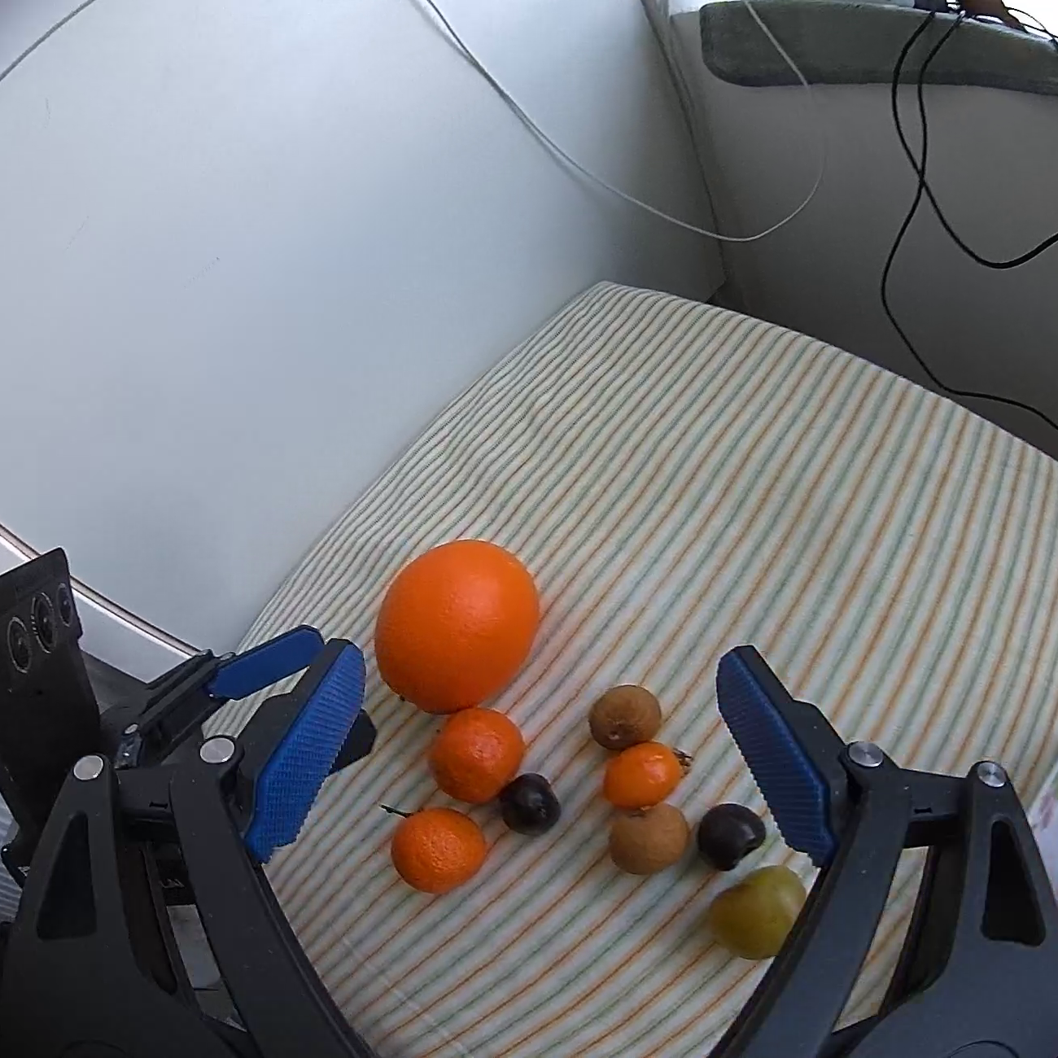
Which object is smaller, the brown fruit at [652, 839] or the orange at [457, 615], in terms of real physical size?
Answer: the brown fruit
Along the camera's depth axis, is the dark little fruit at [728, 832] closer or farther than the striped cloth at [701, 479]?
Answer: closer
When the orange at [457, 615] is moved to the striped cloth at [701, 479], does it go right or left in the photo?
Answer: right
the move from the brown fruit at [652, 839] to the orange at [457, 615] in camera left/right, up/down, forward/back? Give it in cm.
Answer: 6.5cm left / 6.6cm up / 4.8cm forward
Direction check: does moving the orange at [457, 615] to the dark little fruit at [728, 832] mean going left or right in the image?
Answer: right
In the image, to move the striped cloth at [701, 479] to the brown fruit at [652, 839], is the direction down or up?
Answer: down
